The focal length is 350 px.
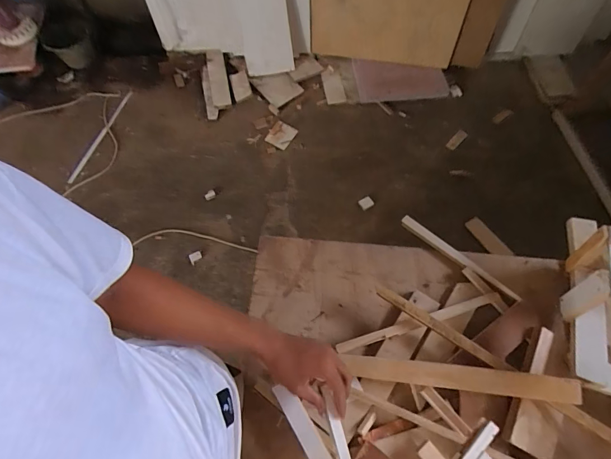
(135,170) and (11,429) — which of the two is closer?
(11,429)

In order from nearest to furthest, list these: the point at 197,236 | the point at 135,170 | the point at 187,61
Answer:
the point at 197,236
the point at 135,170
the point at 187,61

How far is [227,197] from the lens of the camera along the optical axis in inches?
66.73

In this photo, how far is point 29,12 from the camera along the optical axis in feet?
6.281

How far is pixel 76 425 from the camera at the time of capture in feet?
0.783

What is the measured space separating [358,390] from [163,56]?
7.452ft

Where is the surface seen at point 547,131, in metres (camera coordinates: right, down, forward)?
(1.168, -0.474, 1.711)

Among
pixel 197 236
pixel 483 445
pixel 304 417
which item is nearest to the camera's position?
pixel 483 445

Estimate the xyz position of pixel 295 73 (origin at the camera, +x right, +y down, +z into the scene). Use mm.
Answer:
(-56, -890, 2025)

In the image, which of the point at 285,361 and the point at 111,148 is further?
the point at 111,148

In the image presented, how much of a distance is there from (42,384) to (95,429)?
71 mm

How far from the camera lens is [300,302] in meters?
0.706

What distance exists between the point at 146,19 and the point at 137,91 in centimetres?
42.6

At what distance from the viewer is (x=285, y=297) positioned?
712mm

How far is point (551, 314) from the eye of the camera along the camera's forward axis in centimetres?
64.5

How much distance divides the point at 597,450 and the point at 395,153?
1.467 meters

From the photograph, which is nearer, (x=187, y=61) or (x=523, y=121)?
(x=523, y=121)

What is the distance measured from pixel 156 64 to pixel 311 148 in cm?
112.1

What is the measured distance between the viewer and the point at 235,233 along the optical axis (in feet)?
5.302

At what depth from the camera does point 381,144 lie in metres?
1.850

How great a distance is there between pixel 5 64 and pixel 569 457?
272.5 cm

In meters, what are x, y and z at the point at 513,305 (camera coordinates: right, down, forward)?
(0.386, 0.141, 0.658)

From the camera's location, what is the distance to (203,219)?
165.0 cm
